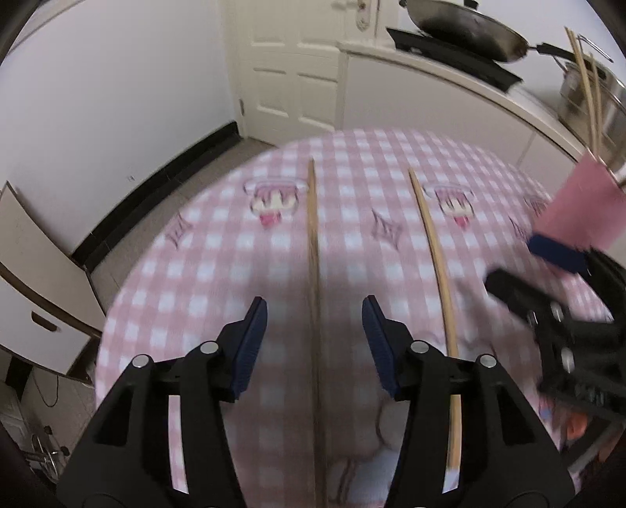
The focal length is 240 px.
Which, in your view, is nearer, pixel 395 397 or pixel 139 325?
pixel 395 397

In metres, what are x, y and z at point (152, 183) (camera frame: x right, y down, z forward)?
(-0.939, -0.330, 1.143)

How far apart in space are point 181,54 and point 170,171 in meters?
0.698

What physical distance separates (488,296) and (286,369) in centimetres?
13.8

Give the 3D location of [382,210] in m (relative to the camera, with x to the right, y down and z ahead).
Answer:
(0.050, -0.023, 0.174)

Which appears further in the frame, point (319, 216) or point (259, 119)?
point (259, 119)

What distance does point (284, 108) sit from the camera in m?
1.156

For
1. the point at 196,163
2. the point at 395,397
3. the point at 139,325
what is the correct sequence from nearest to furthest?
1. the point at 395,397
2. the point at 139,325
3. the point at 196,163

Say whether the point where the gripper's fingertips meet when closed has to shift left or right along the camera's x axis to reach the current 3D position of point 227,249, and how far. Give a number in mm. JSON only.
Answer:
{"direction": "left", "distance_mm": 57}

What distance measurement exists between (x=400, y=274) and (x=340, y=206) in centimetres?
6.6

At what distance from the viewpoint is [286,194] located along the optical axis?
0.182 meters

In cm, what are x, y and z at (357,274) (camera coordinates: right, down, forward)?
(2.5, 2.0, 14.3)

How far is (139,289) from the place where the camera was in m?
0.131

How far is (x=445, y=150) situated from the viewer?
230 millimetres

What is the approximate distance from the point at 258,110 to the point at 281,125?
0.625ft

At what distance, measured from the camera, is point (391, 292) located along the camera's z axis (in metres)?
0.137

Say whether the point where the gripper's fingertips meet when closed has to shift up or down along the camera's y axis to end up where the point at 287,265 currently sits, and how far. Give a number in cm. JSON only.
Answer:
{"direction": "up", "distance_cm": 2.0}

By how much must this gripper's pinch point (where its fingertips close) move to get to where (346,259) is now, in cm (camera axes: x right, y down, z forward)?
(2.0, -2.3, 1.9)

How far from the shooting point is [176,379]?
0.204 feet

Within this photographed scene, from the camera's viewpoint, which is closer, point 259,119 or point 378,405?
point 378,405

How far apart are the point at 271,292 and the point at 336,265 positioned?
1.67 inches

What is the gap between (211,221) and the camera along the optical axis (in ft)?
0.544

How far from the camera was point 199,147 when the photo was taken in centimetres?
130.4

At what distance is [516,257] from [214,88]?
1559 mm

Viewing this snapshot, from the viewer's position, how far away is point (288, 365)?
0.367 feet

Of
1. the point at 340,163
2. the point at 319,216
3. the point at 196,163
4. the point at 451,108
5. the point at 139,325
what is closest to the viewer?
the point at 139,325

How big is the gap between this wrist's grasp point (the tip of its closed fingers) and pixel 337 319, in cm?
1.6
